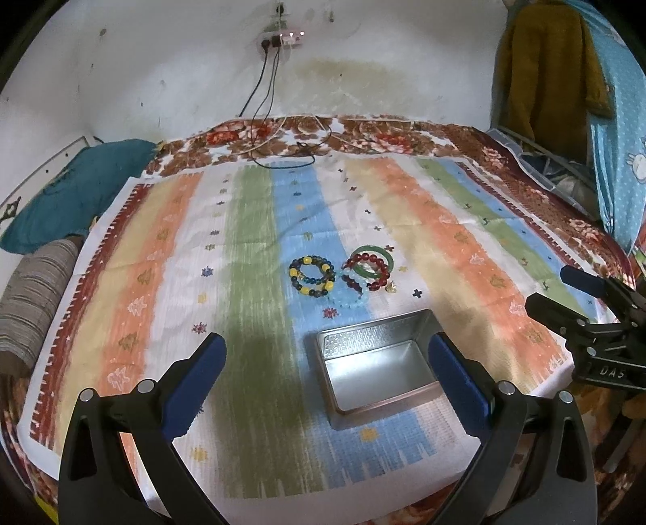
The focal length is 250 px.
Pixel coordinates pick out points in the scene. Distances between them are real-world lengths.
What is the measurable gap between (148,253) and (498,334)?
2.171ft

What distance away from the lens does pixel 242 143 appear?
814 millimetres

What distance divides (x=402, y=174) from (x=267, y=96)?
0.646 metres

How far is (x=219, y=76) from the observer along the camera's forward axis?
71.2cm

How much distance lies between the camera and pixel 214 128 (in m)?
0.849

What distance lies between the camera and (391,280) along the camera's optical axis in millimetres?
396

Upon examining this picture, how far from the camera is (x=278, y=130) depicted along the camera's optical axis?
0.884 m

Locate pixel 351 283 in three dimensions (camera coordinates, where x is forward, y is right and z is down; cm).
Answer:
(39.2, 3.7, 2.6)

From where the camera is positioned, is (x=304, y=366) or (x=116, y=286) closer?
(x=304, y=366)

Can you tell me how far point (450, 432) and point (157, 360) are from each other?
379 millimetres

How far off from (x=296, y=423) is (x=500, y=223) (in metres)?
0.676

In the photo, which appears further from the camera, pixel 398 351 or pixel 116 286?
pixel 116 286

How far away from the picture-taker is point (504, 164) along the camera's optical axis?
0.904 meters

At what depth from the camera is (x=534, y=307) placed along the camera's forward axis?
12.4 centimetres

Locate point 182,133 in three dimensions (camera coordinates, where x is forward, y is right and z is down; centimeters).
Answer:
(83.4, -63.1, -58.0)

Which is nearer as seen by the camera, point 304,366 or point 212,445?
point 212,445

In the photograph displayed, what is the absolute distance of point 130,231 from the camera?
0.469 m

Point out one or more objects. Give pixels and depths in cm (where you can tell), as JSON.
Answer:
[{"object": "silver tin", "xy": [376, 366], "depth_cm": 28.7}, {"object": "yellow-and-dark beaded bracelet", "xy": [312, 276]}, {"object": "red beaded bracelet", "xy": [370, 271]}, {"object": "striped cloth", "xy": [259, 250], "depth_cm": 43.8}, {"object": "pale blue beaded bracelet", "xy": [350, 292]}]
